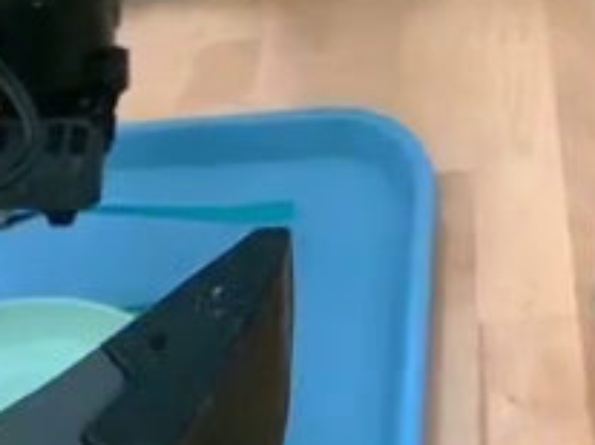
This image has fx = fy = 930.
For the point at (x=265, y=337) and the point at (x=495, y=190), which is farther from the camera?
Answer:
The point at (x=495, y=190)
Which is further off, the point at (x=343, y=33) or the point at (x=4, y=219)?
Answer:
The point at (x=343, y=33)
How far do you reckon the point at (x=116, y=167) is from the point at (x=265, y=337)? I need it in millimetres.
Answer:
496 mm
Which is closer: the point at (x=237, y=58), the point at (x=24, y=337)?
Answer:
The point at (x=24, y=337)
Can you estimate how far the point at (x=495, y=190) is from the point at (x=343, y=33)? I need it in millimetres.
Answer:
175 mm
For the log: distance between the point at (x=237, y=58) and the point at (x=24, y=337)? I need it in millimetres.
Answer:
233 mm
